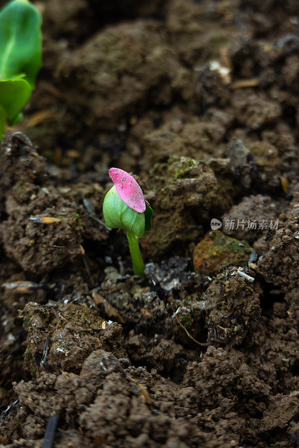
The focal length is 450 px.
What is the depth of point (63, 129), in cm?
24.4
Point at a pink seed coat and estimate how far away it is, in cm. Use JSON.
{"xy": [128, 189], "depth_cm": 15.4}
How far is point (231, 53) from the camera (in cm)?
23.5
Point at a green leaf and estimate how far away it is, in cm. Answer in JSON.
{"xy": [122, 215], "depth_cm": 15.7}
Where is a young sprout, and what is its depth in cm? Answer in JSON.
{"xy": [128, 213], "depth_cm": 15.6}
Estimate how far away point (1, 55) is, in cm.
20.9
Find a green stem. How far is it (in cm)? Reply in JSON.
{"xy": [136, 254], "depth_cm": 17.2}
